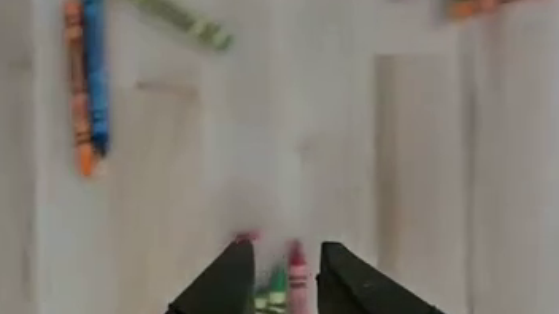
Q: how far away is the surface at <524, 130> from the camera in this shot
Reply in plain English.
A: 26 centimetres, roughly.
Q: If I'm looking through this camera, how far away is the surface at <65, 310>? Reply in plain English.
A: Maybe 26 centimetres.
Q: The surface at <172, 203> is how far from the camera? Reply in plain English.
A: Roughly 26 centimetres.
Q: Check whether the distance from the camera to the surface at <215, 134> exceeds 10 centimetres. Yes or no?
A: Yes.
Q: The surface at <291, 145> — depth? Reply in plain English.
A: The depth is 26 centimetres.
